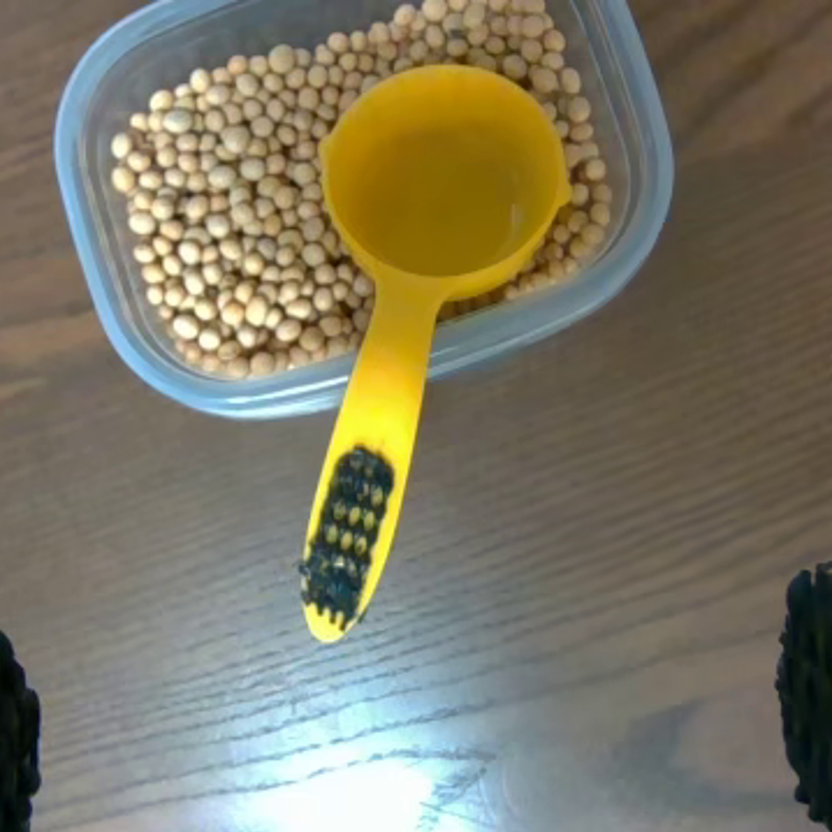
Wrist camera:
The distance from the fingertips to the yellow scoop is 16.4 cm.
